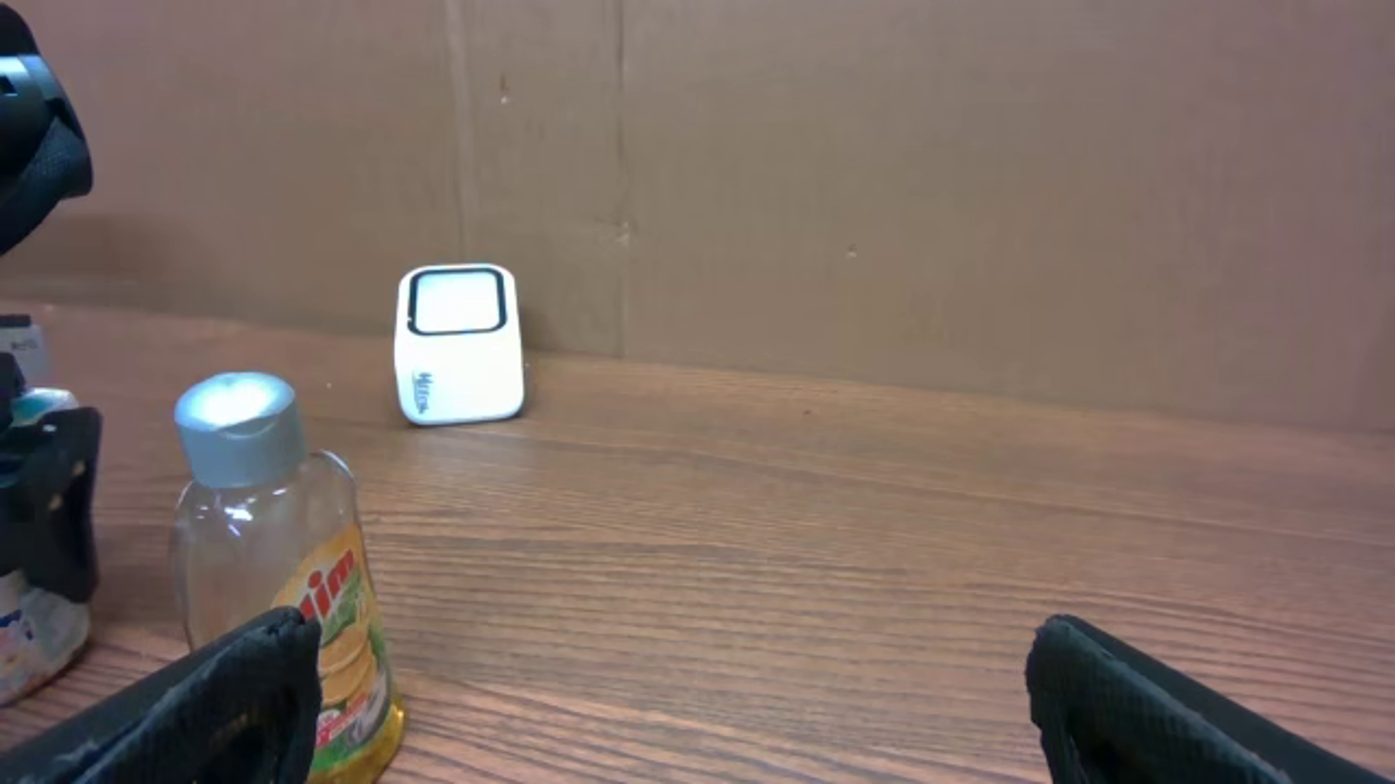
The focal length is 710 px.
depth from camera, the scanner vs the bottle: farther
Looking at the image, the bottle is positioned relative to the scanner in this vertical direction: down.
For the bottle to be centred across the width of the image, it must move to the right.
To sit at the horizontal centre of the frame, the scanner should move right.
